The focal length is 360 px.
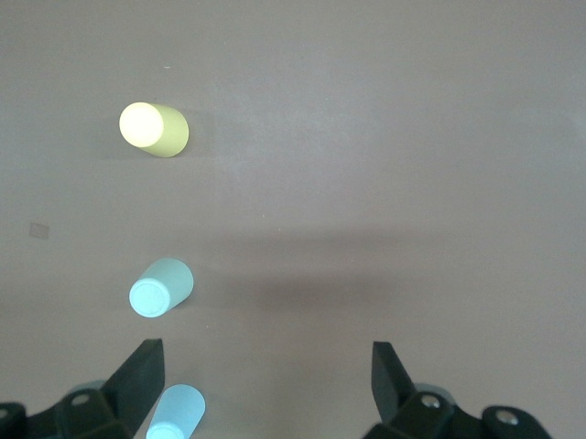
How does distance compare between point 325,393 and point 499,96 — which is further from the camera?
point 325,393

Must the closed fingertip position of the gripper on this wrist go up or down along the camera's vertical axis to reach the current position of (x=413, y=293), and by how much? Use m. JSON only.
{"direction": "down", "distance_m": 0.056}

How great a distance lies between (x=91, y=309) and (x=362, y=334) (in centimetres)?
44.3

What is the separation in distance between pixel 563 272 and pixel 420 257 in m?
0.232

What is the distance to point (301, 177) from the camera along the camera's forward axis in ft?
1.781

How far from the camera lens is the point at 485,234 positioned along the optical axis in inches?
21.77

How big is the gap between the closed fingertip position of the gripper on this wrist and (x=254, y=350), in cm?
44.7

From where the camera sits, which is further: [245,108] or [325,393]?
[325,393]

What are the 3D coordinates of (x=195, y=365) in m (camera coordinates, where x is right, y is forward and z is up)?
(-0.165, 0.584, -0.240)

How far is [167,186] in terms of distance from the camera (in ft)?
1.789

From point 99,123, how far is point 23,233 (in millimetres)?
215

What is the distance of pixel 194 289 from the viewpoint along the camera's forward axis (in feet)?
1.860

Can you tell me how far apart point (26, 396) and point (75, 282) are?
0.728ft

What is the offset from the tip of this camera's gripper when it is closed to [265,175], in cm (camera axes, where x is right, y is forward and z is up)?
(-3.5, 37.9, 13.0)

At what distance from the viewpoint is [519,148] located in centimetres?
53.6

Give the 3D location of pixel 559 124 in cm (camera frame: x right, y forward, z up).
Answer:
(40.1, 53.1, 14.6)

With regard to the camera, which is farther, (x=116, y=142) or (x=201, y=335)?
(x=201, y=335)

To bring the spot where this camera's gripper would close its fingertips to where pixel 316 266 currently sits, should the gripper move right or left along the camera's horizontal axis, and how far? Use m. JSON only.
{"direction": "right", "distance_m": 0.044}

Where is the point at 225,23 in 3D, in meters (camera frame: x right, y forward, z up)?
(-0.102, 0.514, 0.289)

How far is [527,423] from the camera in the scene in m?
0.093

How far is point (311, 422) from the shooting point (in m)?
0.596

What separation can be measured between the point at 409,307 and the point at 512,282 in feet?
0.553

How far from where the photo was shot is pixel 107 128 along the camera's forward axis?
0.534m

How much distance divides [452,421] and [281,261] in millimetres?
465

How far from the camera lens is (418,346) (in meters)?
0.577
